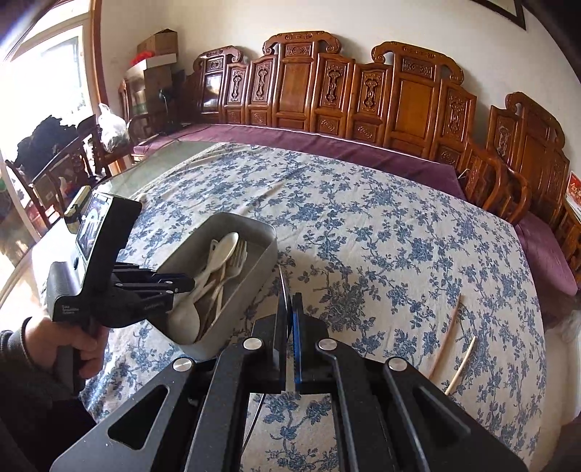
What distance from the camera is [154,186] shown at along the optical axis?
1.793 feet

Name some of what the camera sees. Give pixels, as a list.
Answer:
- thin dark curved strip (284, 287)

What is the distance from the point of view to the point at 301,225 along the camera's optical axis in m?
0.407

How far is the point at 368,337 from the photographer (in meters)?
0.253

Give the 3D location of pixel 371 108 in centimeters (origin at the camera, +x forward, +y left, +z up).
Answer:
(98.3, -44.2, 73.8)

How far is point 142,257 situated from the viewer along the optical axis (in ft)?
1.157

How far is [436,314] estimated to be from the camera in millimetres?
267

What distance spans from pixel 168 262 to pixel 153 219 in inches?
8.67

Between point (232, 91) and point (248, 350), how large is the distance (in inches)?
67.27

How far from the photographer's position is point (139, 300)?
0.152 m

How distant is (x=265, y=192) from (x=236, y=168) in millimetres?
166

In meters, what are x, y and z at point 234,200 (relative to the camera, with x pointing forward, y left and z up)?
(0.468, 0.117, 0.095)

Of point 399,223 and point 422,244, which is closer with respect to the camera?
point 422,244

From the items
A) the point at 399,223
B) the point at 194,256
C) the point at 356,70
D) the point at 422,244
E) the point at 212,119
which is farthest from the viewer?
the point at 212,119

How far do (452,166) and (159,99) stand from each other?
84.04 inches

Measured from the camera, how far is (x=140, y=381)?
0.200 m

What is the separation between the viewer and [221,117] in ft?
4.673

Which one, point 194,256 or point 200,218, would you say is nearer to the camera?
point 194,256
